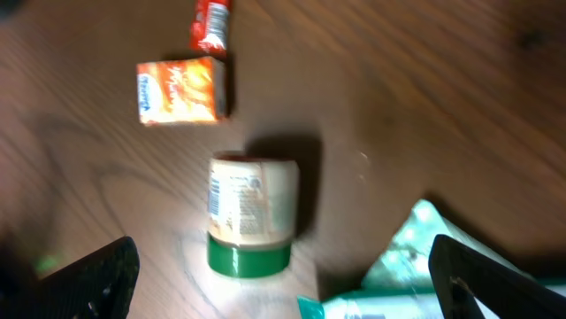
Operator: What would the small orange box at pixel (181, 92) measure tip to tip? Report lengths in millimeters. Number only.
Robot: 75
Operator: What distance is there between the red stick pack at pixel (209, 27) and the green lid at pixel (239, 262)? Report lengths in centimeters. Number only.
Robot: 19.7
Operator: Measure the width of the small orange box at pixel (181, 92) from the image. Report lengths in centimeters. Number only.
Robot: 5.0
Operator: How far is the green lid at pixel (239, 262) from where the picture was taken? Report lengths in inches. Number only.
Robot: 7.7
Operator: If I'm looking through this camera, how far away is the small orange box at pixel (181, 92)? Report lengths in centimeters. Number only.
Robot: 23.7
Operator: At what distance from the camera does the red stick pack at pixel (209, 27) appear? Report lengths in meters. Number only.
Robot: 0.252
